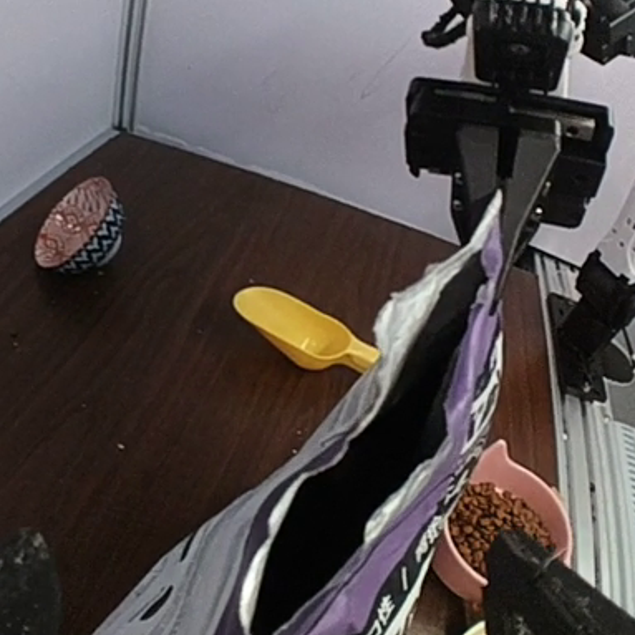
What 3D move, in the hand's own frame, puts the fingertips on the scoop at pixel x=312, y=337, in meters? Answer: right by 0.039 m; down by 0.187 m; forward by 0.407 m
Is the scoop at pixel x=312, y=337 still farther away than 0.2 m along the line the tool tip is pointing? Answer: yep
